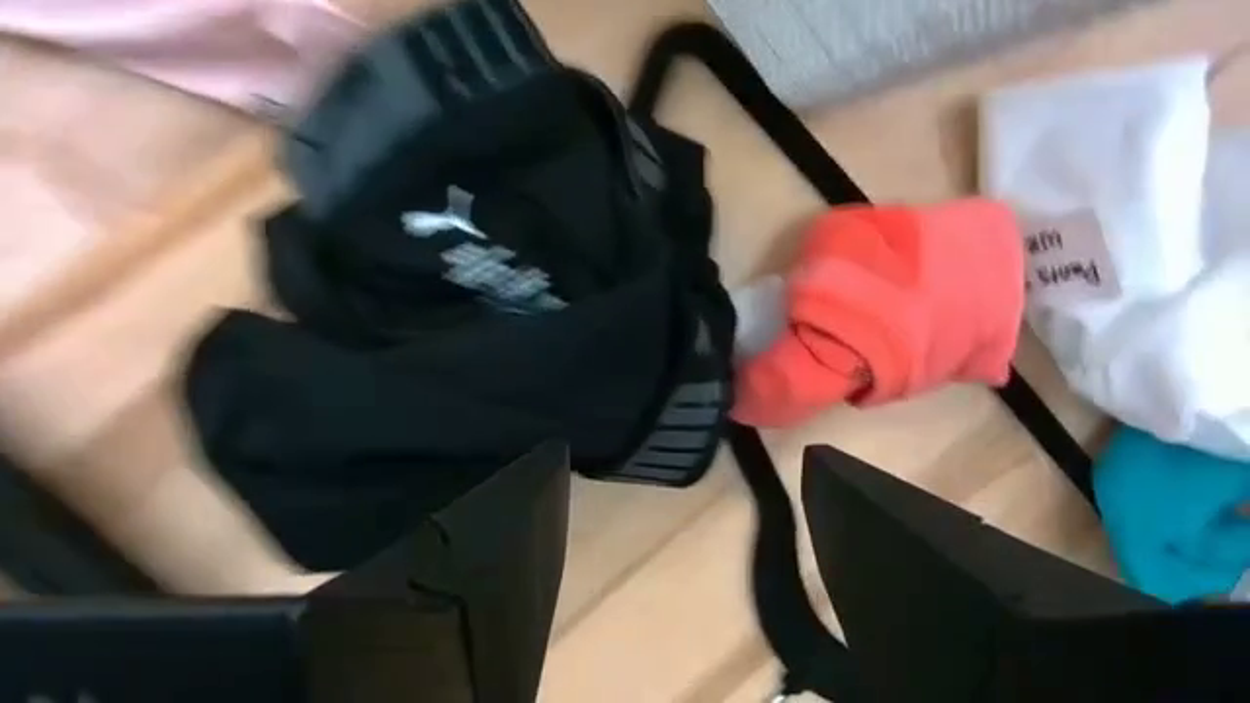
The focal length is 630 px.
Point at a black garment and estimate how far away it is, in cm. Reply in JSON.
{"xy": [366, 403], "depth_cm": 17.0}
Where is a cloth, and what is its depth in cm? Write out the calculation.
Position in the image: (905, 289)
Opposite edges: (870, 207), (881, 400)
Span in the image = sqrt((881 - 870)^2 + (400 - 207)^2) = 193 px
Real span: about 6.8 cm
Depth = focal length * real span / span in the image = 630 * 6.8 / 193 = 22.2 cm
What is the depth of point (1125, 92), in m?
0.225
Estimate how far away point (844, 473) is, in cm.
9.1
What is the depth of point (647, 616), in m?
0.250
